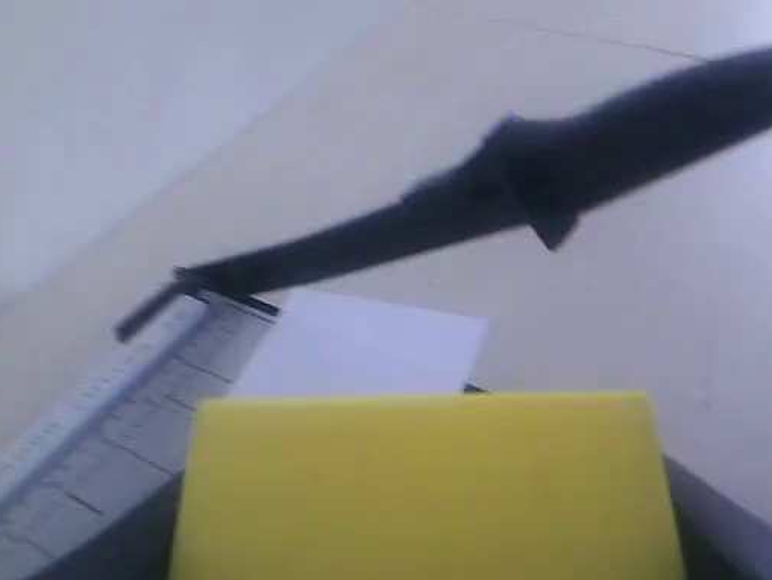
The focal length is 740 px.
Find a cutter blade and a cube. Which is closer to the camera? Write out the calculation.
Cutter blade: at (580, 160), depth: about 21.4 cm
Cube: at (420, 562), depth: about 8.9 cm
Comparison: 8.9 < 21.4
Answer: cube
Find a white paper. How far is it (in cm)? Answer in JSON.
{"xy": [375, 345], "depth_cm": 35.5}
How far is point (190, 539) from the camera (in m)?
0.095
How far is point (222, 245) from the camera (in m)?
0.461
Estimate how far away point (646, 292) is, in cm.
40.5
